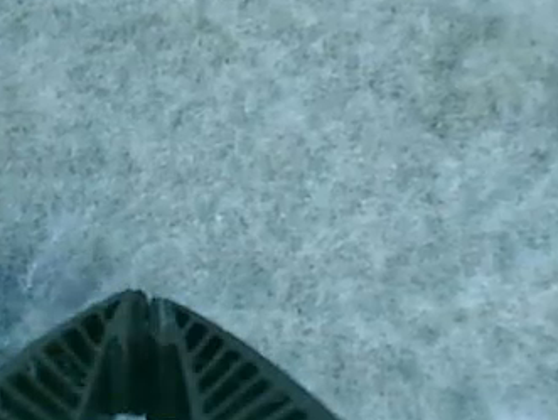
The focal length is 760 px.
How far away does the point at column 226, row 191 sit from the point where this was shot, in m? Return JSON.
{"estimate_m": 0.157}

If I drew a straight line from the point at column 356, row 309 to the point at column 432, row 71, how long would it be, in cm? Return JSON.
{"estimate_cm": 5.4}

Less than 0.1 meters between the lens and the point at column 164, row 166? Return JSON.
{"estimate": false}

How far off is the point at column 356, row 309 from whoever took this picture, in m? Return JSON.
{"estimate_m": 0.154}

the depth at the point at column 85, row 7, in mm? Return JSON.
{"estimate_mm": 166}

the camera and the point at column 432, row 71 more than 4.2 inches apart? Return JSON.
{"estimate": true}

